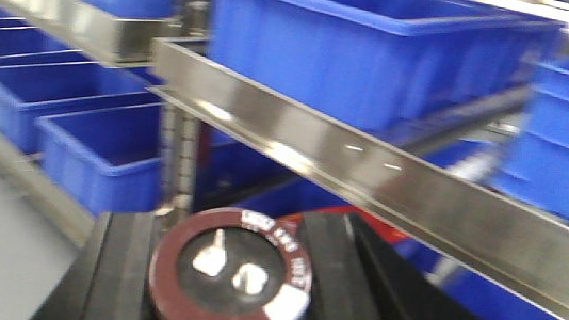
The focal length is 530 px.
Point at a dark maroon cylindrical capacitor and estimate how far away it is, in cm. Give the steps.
Position in the image: (229, 269)
Opposite edges: (151, 294), (308, 294)
Apparent size = 308 - 151 = 157 px
True size ~ 2.7 cm
Distance = focal length * true size / apparent size = 530 * 2.7 / 157 = 9.1 cm
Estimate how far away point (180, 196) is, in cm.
110.0
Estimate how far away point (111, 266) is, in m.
0.10
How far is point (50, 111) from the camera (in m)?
1.60
